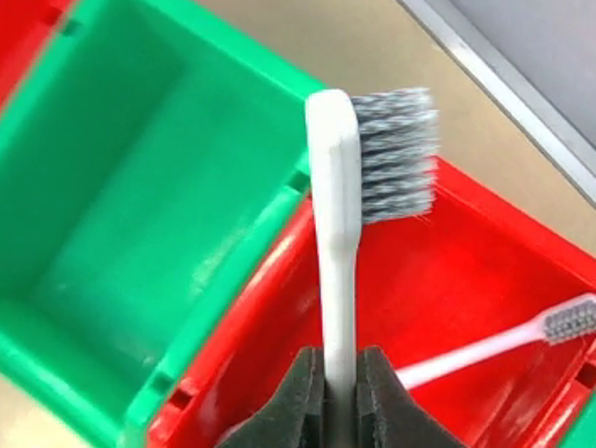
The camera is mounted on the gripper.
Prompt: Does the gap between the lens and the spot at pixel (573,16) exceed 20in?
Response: Nope

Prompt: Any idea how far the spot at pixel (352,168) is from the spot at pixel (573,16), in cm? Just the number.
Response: 22.2

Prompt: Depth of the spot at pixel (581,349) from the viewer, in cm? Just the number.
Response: 21.6

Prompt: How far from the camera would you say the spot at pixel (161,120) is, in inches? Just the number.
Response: 13.5

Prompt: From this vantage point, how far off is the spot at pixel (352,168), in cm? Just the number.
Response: 9.3

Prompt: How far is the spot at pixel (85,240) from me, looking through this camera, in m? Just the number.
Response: 0.340

